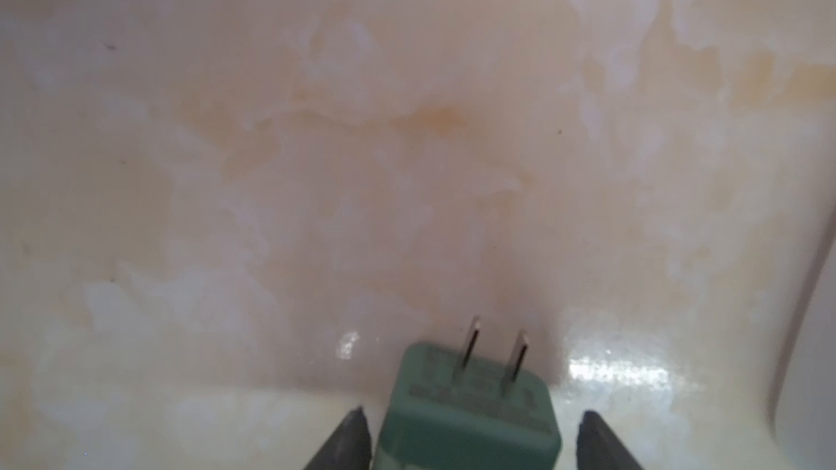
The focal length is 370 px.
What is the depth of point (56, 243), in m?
0.10
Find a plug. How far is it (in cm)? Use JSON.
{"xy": [471, 441], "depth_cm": 8.4}
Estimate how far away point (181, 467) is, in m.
0.12
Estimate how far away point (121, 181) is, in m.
0.10
